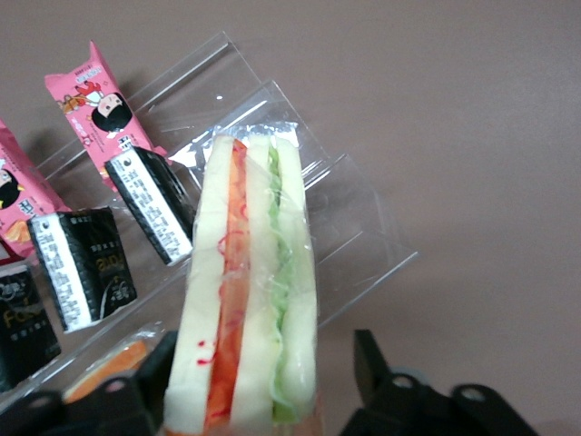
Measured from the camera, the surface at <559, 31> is three hundred sixty millimetres away.
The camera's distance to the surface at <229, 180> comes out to one hundred seventy-two millimetres.
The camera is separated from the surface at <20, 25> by three hundred fifty millimetres.
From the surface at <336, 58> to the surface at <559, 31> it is two hundred thirty-four millimetres.
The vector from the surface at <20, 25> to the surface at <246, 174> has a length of three hundred fifty-one millimetres.
